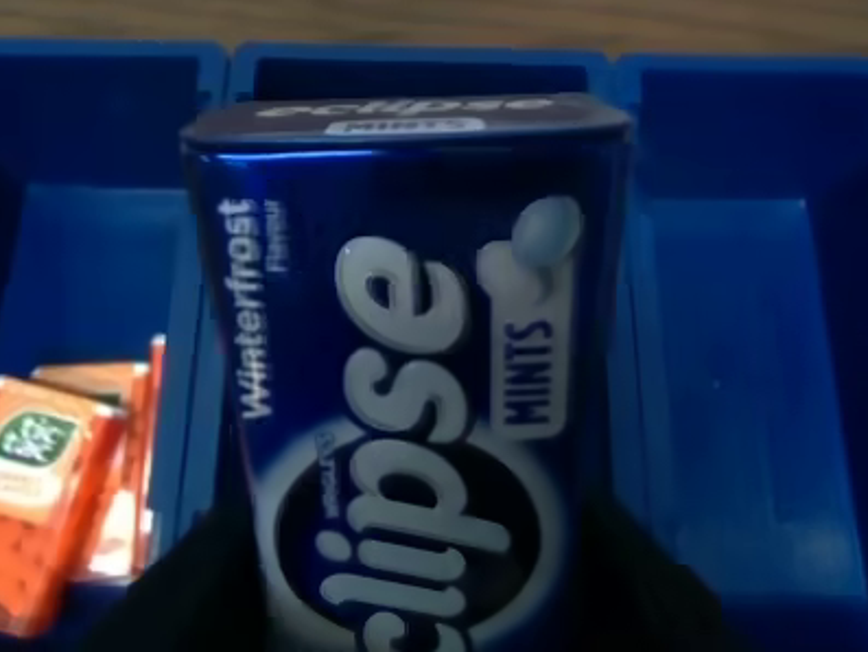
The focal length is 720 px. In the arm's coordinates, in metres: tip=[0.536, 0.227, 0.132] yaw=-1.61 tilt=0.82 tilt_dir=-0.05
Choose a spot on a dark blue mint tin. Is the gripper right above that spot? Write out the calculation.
Dark blue mint tin: pixel (407, 368)
Where the gripper would land: (440, 485)
Offset right in the image: about -0.004 m
Offset up in the image: about 0.009 m
Image right, in the arm's axes = (cos(yaw), sin(yaw)) = (cos(-1.61), sin(-1.61)) = (-0.039, -0.999)
Image up, in the arm's axes = (-sin(yaw), cos(yaw)) = (0.999, -0.039)
Move = offset right * image right + offset up * image up = -0.004 * (-0.039, -0.999) + 0.009 * (0.999, -0.039) = (0.009, 0.004) m
New position = tip + move = (0.536, 0.227) + (0.009, 0.004) = (0.545, 0.231) m
Length of the move = sqrt(0.009^2 + 0.004^2) = 0.010 m
Lined up (within 0.02 m)? 0.010 < 0.02, so yes
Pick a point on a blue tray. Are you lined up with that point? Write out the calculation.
Blue tray: pixel (792, 73)
Where the gripper would land: (440, 485)
Offset right in the image: about 0.092 m
Offset up in the image: about 0.109 m
Image right, in the arm's axes = (cos(yaw), sin(yaw)) = (cos(-1.61), sin(-1.61)) = (-0.039, -0.999)
Image up, in the arm's axes = (-sin(yaw), cos(yaw)) = (0.999, -0.039)
Move = offset right * image right + offset up * image up = 0.092 * (-0.039, -0.999) + 0.109 * (0.999, -0.039) = (0.105, -0.096) m
New position = tip + move = (0.536, 0.227) + (0.105, -0.096) = (0.641, 0.131) m
Length of the move = sqrt(0.105^2 + (-0.096)^2) = 0.142 m
Lined up (within 0.02 m)? 0.142 >= 0.02, so no
